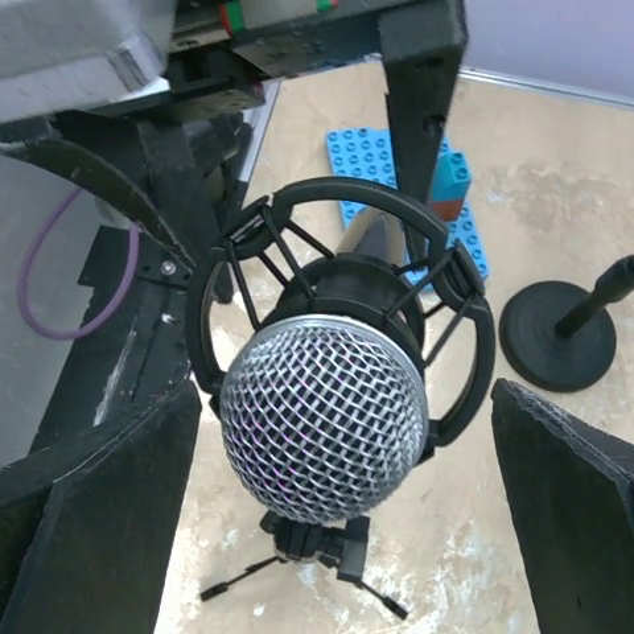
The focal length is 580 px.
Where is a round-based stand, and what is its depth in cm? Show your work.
Position in the image: (562, 363)
Edges: (516, 294), (598, 380)
Size in pixels = sqrt((598 - 516)**2 + (380 - 294)**2) = 119 px
Physical size ~ 10.8 cm
Distance = focal length * physical size / size in pixels = 580 * 10.8 / 119 = 52.6 cm
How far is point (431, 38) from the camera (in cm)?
14.5
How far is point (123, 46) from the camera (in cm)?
10.3
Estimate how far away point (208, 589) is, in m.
0.450
